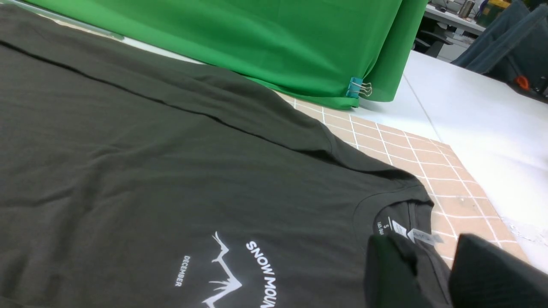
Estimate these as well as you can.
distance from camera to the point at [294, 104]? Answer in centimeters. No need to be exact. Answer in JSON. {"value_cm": 62}
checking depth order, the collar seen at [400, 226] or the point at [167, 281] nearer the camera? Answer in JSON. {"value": "point at [167, 281]"}
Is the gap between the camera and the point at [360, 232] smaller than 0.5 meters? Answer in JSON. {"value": true}
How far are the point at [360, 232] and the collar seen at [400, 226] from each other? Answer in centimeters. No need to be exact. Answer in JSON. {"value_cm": 5}
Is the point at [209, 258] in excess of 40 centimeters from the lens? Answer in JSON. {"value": false}
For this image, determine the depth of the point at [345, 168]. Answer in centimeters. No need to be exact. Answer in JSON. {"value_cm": 49}
